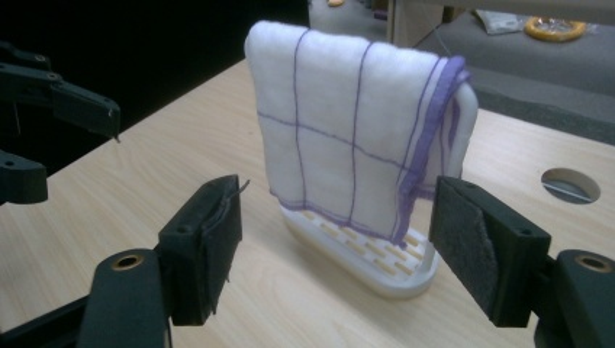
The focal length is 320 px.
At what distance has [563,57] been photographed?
1540mm

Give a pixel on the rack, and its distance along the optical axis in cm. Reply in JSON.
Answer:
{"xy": [377, 267], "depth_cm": 26.3}

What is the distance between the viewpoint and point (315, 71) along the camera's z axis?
0.181 m

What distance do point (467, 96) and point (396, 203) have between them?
8.4 cm

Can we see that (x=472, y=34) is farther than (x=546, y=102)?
Yes

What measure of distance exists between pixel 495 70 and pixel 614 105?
476 millimetres

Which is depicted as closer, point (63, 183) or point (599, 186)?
point (599, 186)

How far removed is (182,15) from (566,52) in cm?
179.7

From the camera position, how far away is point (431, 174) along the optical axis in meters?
0.185

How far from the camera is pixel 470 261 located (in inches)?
3.34

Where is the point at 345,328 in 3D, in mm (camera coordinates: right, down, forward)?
(32, 125, 255)

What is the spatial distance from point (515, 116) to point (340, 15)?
1.471 meters

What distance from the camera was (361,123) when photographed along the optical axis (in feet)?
0.594

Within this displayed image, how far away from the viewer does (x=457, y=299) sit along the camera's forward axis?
0.259 meters

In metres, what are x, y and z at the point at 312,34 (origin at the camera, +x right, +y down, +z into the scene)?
(0.004, -0.081, 0.180)

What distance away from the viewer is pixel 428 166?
179 mm

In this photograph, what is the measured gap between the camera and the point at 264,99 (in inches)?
8.61

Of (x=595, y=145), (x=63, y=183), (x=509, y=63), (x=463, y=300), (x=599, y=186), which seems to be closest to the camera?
(x=463, y=300)
